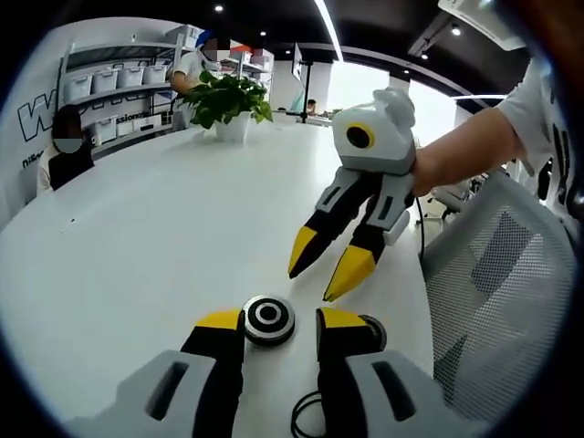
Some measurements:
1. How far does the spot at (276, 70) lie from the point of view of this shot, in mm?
The camera sees the spot at (276, 70) at a depth of 4234 millimeters.
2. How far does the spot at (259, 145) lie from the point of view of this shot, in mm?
The camera sees the spot at (259, 145) at a depth of 669 millimeters.
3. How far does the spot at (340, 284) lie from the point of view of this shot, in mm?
The camera sees the spot at (340, 284) at a depth of 134 millimeters.
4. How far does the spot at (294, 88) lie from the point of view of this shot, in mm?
The camera sees the spot at (294, 88) at a depth of 4356 millimeters.
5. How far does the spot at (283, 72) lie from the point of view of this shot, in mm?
The camera sees the spot at (283, 72) at a depth of 4228 millimeters.
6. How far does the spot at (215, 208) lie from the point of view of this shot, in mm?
The camera sees the spot at (215, 208) at a depth of 290 millimeters.
